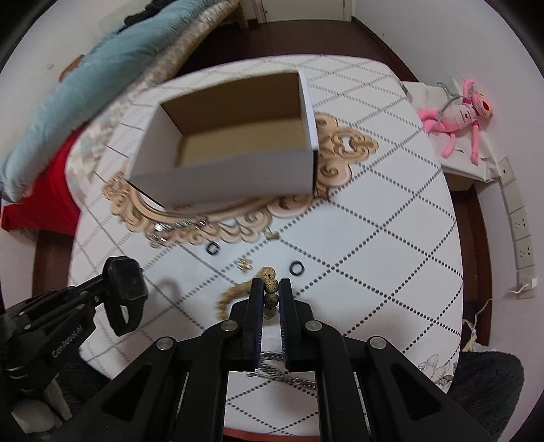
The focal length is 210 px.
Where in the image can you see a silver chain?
(286, 374)

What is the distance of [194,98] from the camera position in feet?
0.664

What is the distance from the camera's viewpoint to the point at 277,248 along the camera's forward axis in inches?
7.66

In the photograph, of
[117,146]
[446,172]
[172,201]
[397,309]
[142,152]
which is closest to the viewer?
[397,309]

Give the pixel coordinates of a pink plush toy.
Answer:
(456, 112)

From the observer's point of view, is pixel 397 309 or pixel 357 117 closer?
pixel 397 309

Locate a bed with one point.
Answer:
[68,102]

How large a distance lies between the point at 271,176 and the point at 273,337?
14.1 centimetres

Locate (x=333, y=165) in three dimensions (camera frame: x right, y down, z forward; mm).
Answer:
(68, -71, 211)

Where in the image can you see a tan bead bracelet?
[270, 292]

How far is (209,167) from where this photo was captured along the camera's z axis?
15.9cm

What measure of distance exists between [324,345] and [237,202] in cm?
17.6

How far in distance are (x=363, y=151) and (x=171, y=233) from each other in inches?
9.36

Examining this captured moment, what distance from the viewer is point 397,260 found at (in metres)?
0.172

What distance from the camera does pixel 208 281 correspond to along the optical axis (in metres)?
0.195

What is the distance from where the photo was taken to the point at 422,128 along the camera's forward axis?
0.208m

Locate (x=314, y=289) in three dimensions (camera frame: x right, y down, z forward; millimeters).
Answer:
(39, 52, 178)

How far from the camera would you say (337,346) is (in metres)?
0.060

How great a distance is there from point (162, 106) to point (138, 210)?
0.458 feet

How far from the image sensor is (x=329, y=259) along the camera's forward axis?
0.604 ft

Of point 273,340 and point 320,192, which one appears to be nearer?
point 273,340
